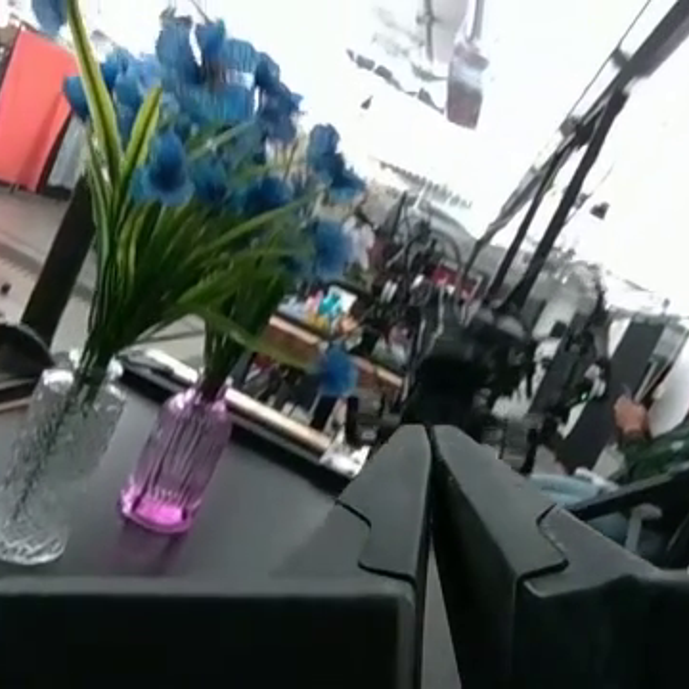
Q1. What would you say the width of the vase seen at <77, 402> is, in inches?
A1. 1.9

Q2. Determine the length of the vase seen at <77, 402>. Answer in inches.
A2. 5.2

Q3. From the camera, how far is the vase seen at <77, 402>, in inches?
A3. 15.1

